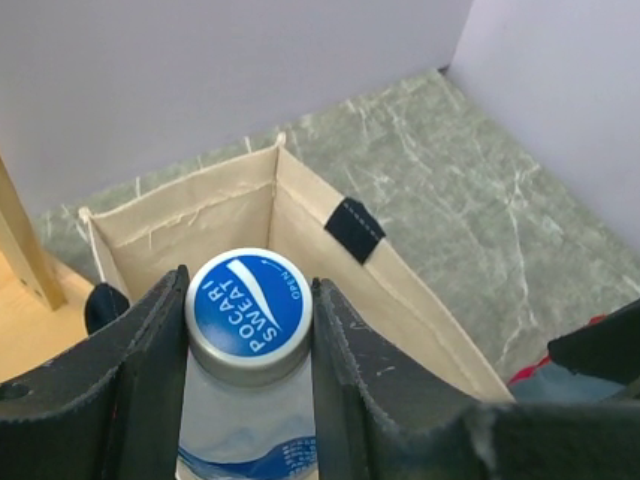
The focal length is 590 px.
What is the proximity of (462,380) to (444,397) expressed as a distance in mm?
284

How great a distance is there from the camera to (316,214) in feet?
1.290

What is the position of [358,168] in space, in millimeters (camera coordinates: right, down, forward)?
(47, -92, 749)

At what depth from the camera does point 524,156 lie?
2.636 ft

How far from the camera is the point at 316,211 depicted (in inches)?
15.43

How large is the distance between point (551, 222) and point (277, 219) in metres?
0.440

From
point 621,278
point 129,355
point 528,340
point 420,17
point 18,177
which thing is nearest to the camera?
point 129,355

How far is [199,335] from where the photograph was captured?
126 mm

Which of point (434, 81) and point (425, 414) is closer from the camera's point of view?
point (425, 414)

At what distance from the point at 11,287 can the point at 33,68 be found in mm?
225

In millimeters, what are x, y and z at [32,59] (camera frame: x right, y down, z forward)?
(-258, -162, 500)

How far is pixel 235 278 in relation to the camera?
0.133m

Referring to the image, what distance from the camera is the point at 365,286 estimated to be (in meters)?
0.389

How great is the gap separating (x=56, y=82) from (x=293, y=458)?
1.580ft

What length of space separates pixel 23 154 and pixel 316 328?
54.9 centimetres

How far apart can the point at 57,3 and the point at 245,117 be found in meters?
0.289

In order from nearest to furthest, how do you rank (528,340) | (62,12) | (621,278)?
(62,12), (528,340), (621,278)

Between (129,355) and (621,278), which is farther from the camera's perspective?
(621,278)

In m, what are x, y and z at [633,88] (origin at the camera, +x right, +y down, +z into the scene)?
(0.357, -0.173, 0.685)

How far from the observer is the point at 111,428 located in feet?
0.248

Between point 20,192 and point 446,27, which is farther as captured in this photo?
point 446,27

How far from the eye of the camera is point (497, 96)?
0.861 meters

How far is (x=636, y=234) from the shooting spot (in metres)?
0.750
